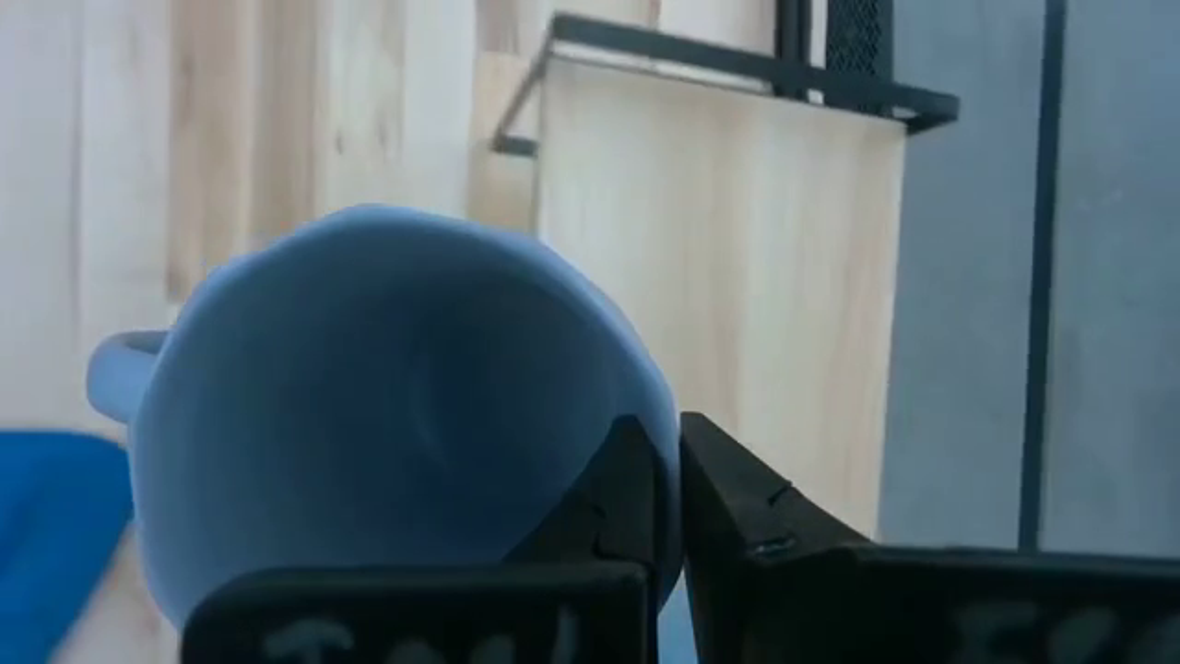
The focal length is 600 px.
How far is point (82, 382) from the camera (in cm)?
34.4
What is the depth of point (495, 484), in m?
0.155
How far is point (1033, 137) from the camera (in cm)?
165.7
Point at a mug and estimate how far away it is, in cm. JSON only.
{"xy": [388, 380], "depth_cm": 14.6}
